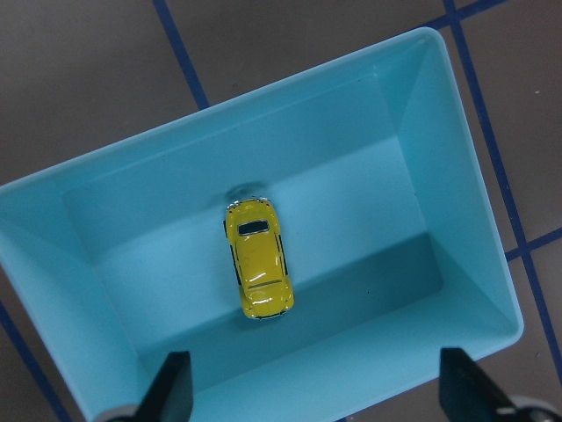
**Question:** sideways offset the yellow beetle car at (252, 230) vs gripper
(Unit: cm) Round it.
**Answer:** left 4

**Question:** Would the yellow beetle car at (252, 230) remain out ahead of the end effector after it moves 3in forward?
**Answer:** Yes.

